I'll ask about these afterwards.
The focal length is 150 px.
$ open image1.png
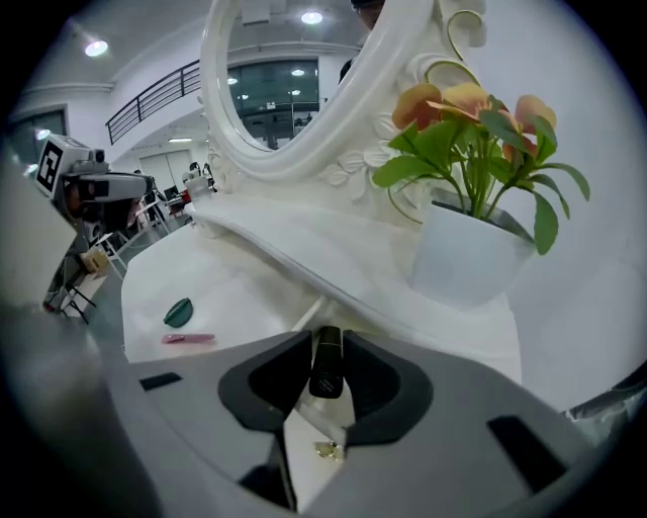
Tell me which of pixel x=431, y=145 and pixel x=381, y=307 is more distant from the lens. pixel x=381, y=307
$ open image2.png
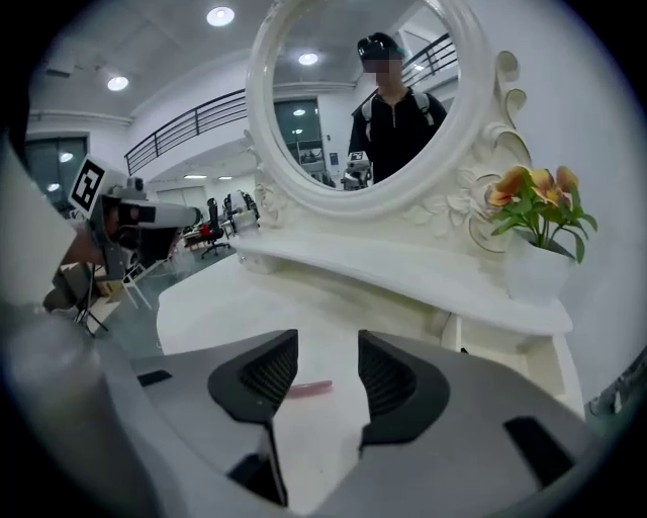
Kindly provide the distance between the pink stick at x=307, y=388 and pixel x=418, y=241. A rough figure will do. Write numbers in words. twenty-eight centimetres
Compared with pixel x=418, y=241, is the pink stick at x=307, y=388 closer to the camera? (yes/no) yes
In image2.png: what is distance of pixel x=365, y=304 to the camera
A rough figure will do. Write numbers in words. twenty-seven centimetres
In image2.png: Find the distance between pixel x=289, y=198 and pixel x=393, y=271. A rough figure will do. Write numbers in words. thirty-one centimetres
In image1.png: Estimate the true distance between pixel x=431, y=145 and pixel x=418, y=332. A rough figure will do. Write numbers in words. eleven centimetres
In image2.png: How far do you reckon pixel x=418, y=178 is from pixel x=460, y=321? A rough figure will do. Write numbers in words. twenty centimetres
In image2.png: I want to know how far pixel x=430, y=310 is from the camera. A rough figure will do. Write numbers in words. twenty-three centimetres
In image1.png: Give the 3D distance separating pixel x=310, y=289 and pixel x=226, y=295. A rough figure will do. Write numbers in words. fourteen centimetres
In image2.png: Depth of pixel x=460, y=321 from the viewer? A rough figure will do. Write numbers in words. thirteen centimetres
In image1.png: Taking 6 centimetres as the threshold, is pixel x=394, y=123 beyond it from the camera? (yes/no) yes
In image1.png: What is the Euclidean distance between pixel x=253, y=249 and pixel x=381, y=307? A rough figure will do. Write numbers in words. thirty-one centimetres
